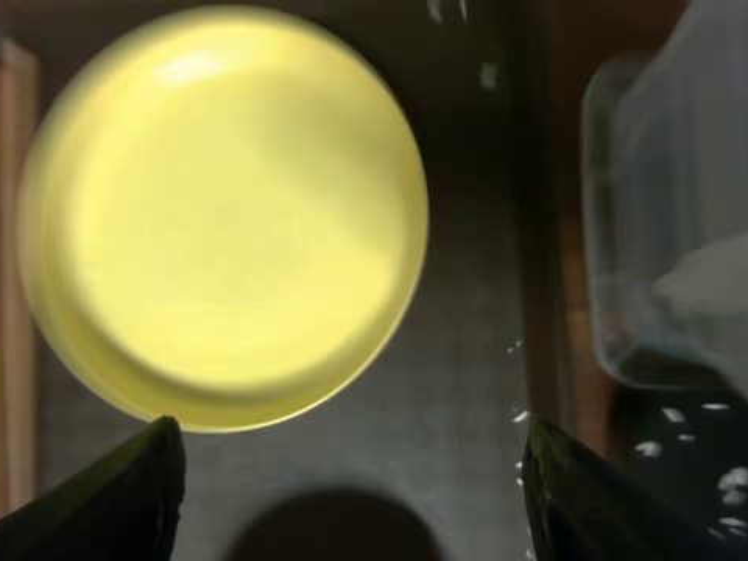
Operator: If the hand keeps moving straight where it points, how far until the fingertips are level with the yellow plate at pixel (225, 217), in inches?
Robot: approximately 6.2 in
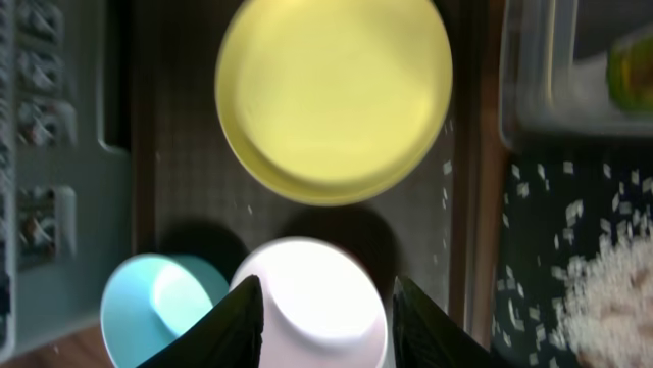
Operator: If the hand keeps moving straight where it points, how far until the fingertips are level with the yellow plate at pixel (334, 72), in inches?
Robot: approximately 8.2 in
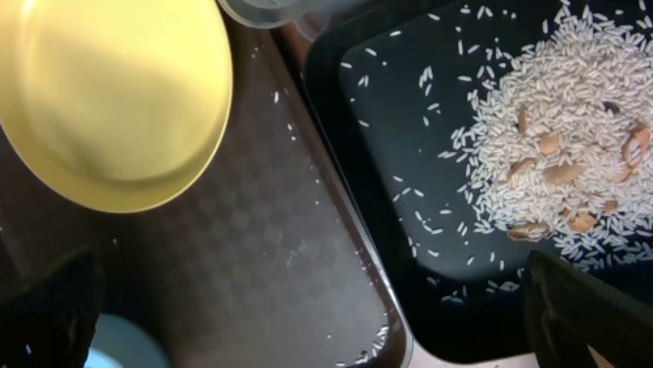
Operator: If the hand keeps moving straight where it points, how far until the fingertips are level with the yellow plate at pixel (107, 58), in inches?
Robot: approximately 8.1 in
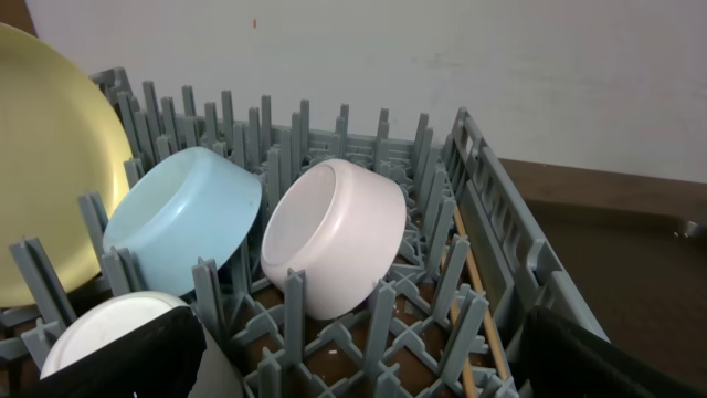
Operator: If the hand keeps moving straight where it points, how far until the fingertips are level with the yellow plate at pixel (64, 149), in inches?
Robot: approximately 7.9 in
